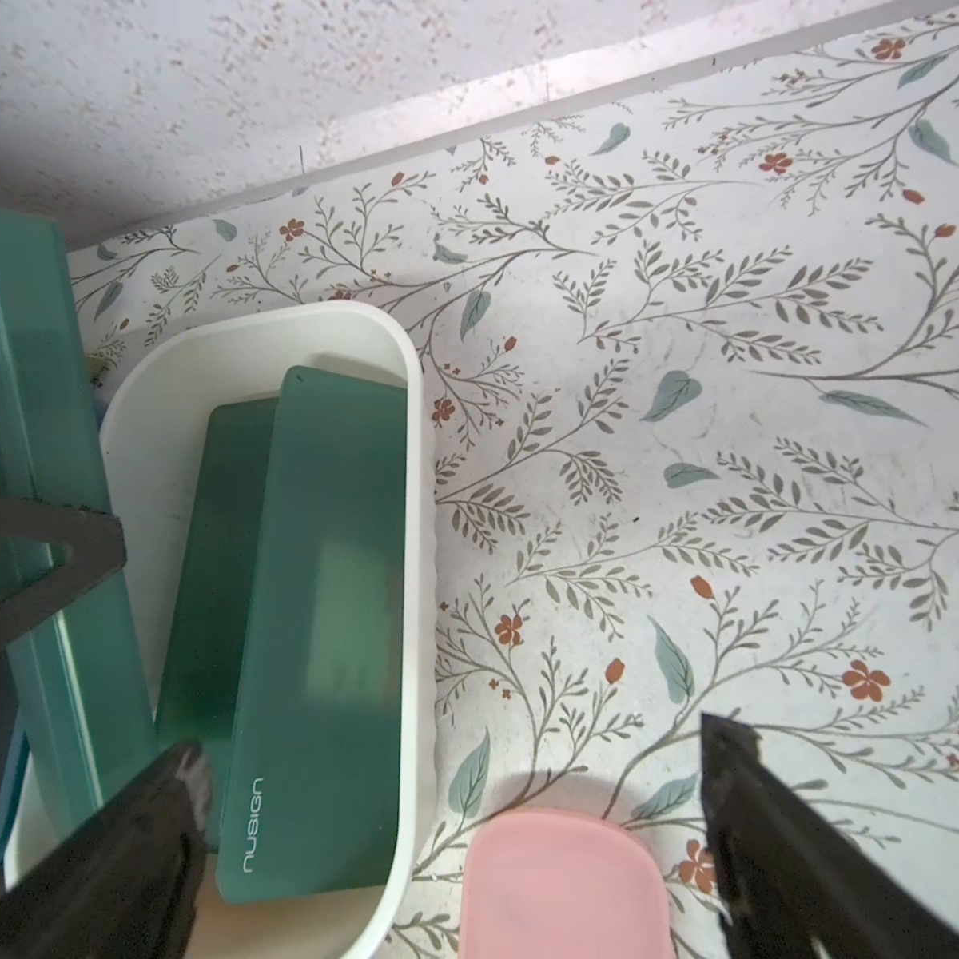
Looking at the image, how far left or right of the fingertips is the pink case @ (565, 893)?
About 1.6 inches right, I think.

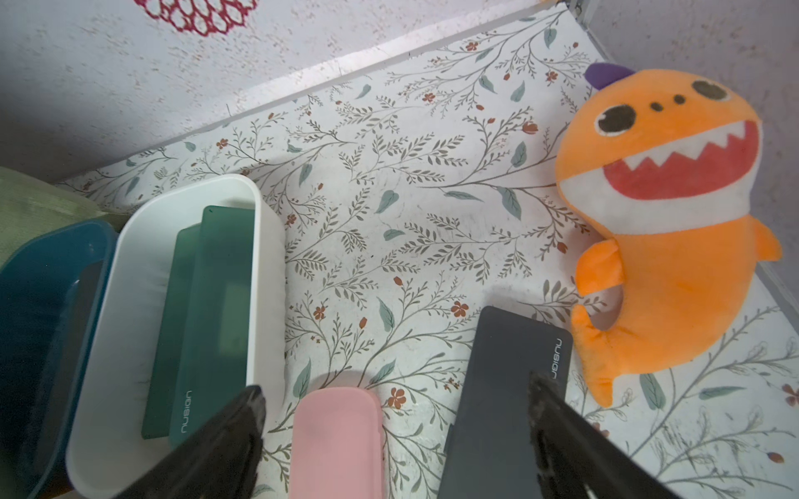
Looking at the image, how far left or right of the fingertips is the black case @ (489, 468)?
About 2.6 inches right, I think.

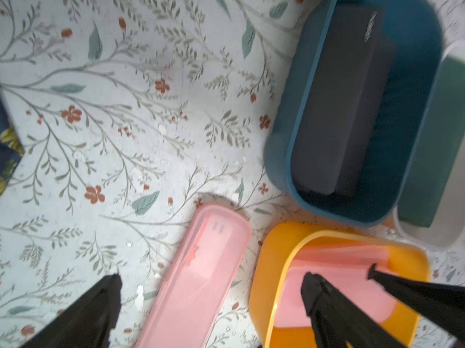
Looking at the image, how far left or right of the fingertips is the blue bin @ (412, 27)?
About 8.9 inches right, I think.

